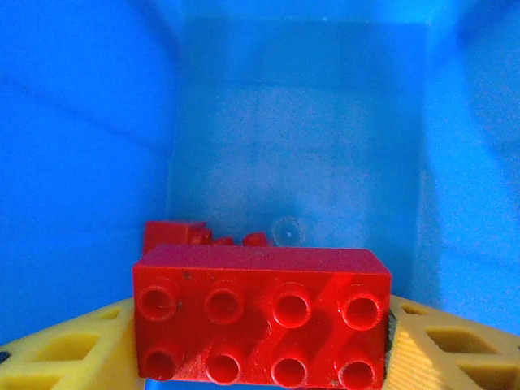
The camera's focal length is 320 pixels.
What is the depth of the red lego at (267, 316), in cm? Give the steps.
Actual size ≈ 6.1 cm
Edge pixels: (135, 313), (387, 320)
Apparent size = √((387 − 135)² + (320 − 313)²) = 252 px
Depth = focal length × actual size / apparent size = 320 × 6.1 / 252 = 7.7 cm
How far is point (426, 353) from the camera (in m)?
0.063
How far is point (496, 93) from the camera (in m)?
0.113
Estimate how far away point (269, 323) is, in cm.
7.7
